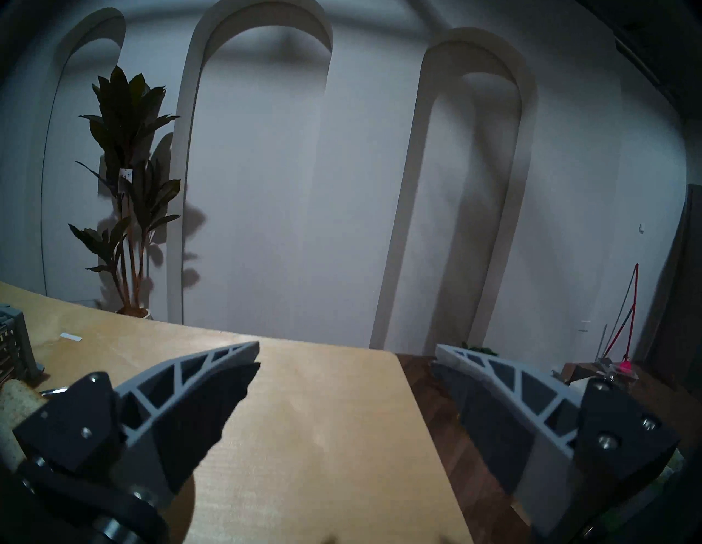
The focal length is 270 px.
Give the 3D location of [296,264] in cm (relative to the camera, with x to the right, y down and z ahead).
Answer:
(-33.1, -5.2, 173.8)

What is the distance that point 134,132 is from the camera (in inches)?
45.54

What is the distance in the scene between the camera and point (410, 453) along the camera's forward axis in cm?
26.7

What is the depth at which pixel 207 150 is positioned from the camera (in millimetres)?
1532

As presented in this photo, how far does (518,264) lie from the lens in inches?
65.18

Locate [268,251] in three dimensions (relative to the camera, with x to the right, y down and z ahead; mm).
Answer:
(-513, -136, 1709)

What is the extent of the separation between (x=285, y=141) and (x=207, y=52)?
76.0cm

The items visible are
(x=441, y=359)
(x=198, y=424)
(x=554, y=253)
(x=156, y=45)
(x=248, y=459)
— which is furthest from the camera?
(x=554, y=253)

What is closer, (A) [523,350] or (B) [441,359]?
(B) [441,359]

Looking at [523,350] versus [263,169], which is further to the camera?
[523,350]

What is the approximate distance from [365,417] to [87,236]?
1.671 meters

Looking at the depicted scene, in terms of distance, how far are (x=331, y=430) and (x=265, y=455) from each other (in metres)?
0.076

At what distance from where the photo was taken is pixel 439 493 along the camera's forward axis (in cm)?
22.2

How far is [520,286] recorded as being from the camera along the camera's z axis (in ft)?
5.559

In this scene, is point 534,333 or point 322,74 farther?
point 534,333

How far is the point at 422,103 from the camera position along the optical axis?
5.123 feet

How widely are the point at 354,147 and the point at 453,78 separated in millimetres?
855

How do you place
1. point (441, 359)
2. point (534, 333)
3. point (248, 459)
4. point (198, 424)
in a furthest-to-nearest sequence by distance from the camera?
point (534, 333) > point (248, 459) > point (441, 359) > point (198, 424)

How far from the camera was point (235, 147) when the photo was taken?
1542 mm

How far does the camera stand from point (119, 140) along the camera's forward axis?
3.633 ft

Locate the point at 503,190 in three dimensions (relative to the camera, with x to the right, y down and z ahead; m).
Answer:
(1.071, -0.562, 1.734)

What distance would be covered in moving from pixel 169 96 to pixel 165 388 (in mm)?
1806

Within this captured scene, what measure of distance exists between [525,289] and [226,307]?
6.693 feet
